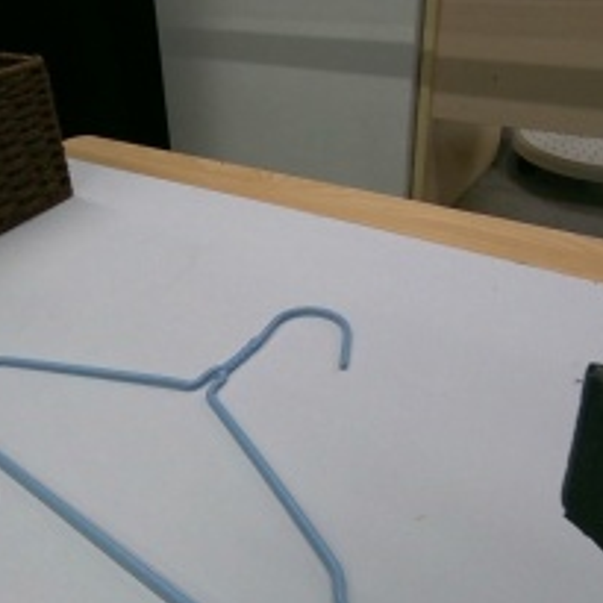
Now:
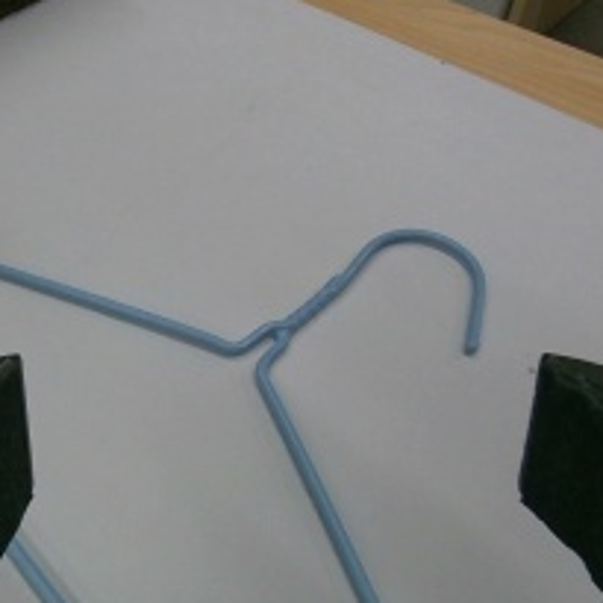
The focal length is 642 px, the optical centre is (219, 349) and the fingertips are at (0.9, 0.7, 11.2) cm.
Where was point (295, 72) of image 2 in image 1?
[218, 232]
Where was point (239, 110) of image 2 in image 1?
[182, 257]
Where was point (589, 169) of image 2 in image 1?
[416, 261]
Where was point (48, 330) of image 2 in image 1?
[66, 393]
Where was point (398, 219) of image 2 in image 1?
[292, 301]
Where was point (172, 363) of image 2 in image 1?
[151, 399]
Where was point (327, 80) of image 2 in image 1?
[240, 234]
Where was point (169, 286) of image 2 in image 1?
[144, 358]
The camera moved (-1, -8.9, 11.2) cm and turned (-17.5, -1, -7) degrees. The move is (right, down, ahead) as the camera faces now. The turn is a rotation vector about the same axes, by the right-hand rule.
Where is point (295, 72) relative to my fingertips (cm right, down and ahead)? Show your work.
In image 1: (218, 232)
Lens distortion: small
With the camera's turn undone = (218, 232) rotated by (17.5, 1, 7) degrees = (259, 12)
Shift in y = 12 - 72 = -60 px
Pixels from centre = 12 - 349 = -337 px
Depth = (focal length · move down - pixels from centre · move ahead) / shift = (642 · (-8.9) - (-337) · 11.2) / (-60) = (-5713.8 - (-3774.4)) / (-60) = -1939.4 / (-60) = 32.3 cm
Right of the camera = (x - centre x) · depth / focal length = (295 - 219) · 32.3 / 642 = 3.8 cm
Down from the camera = (y - centre y) · depth / focal length = (72 - 349) · 32.3 / 642 = -13.9 cm
Offset = (right, down, depth) - fingertips = (3.8, -13.9, 32.3) - (0.9, 0.7, 11.2) = (2.9, -14.6, 21.1) cm
If I closed now, would that point be between the fingertips? no
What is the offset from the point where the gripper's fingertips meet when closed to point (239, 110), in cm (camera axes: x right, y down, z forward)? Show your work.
In image 1: (182, 257)
Lens distortion: small
With the camera's turn undone = (182, 257) rotated by (17.5, 1, 7) degrees = (216, 38)
Shift in y = 38 - 110 = -72 px
Pixels from centre = 38 - 349 = -311 px
Depth = (focal length · move down - pixels from centre · move ahead) / shift = (642 · (-8.9) - (-311) · 11.2) / (-72) = (-5713.8 - (-3483.2)) / (-72) = -2230.6 / (-72) = 31.0 cm
Right of the camera = (x - centre x) · depth / focal length = (239 - 219) · 31.0 / 642 = 1.0 cm
Down from the camera = (y - centre y) · depth / focal length = (110 - 349) · 31.0 / 642 = -11.5 cm
Offset = (right, down, depth) - fingertips = (1.0, -11.5, 31.0) - (0.9, 0.7, 11.2) = (0.1, -12.2, 19.8) cm
If I closed now, would that point be between the fingertips? no
